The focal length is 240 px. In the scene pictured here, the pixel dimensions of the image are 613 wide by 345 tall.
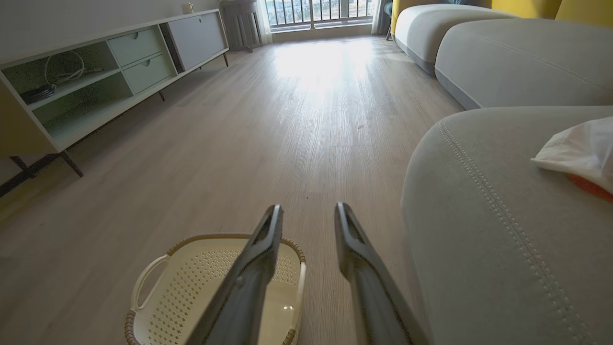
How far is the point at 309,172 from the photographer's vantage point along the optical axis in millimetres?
882

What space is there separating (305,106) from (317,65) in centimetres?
87.3

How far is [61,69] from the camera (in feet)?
3.679

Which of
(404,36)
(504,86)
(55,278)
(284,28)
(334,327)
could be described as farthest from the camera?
(284,28)

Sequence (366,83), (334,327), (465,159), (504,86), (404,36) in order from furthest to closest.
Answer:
(404,36) → (366,83) → (504,86) → (334,327) → (465,159)

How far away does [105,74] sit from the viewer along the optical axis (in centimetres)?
113.2

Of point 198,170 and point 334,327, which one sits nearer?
point 334,327

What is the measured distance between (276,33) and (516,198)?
3.446m

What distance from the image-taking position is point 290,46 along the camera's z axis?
2.853 meters

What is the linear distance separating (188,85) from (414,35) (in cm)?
183.1

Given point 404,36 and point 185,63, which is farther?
point 404,36

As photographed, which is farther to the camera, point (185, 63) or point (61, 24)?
point (185, 63)

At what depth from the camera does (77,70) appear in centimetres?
112.2

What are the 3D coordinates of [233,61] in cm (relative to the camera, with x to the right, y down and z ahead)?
(-78.5, -120.9, 256.9)

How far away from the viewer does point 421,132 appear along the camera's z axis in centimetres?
101.9

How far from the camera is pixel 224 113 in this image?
1423 millimetres

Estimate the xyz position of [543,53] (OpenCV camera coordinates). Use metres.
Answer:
(0.710, -0.353, 0.668)

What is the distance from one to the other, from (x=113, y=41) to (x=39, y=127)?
0.582 metres

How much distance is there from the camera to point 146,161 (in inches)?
42.43

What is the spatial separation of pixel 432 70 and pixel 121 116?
2081 millimetres

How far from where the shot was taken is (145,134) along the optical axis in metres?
1.313

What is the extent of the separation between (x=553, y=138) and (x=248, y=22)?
306.8 centimetres

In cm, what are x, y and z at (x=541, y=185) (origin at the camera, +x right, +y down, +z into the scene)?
(25.9, 1.6, 25.0)
